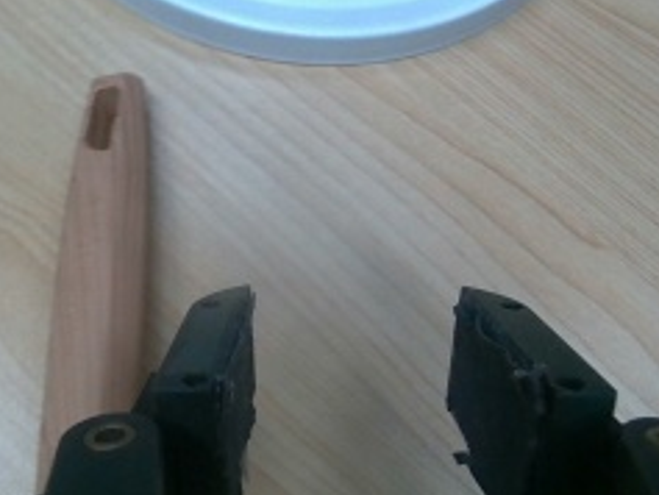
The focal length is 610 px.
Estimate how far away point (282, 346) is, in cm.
16.6
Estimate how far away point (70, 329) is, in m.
0.147
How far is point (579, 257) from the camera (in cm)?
18.1
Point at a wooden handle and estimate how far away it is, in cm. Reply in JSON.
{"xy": [101, 296], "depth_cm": 14.9}
